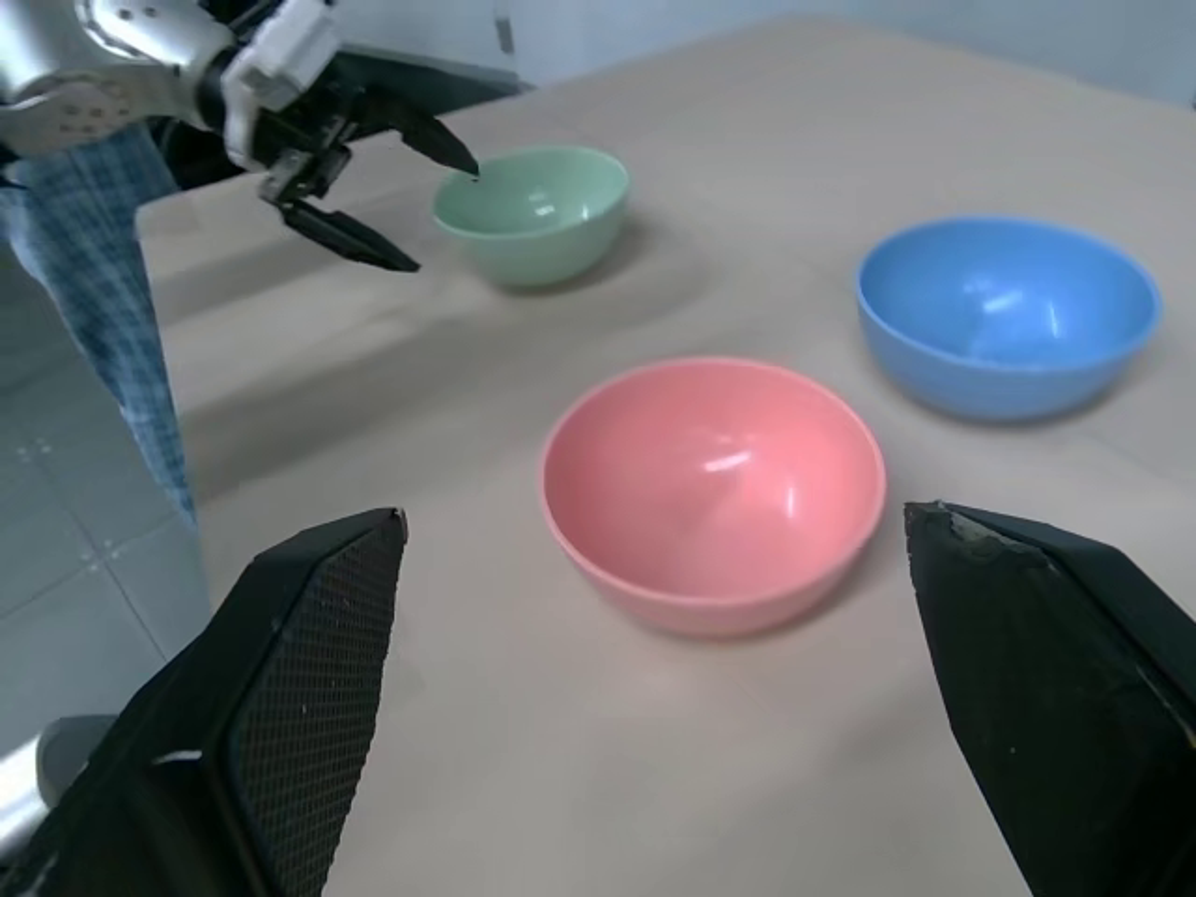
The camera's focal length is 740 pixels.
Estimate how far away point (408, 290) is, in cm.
49.9
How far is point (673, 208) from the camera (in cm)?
54.2
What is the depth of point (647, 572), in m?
0.302
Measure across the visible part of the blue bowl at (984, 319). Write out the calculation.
Real size: about 12.4 cm
Opposite edges: (860, 319), (1157, 319)
Size in pixels = 1157 - 860 = 297 px
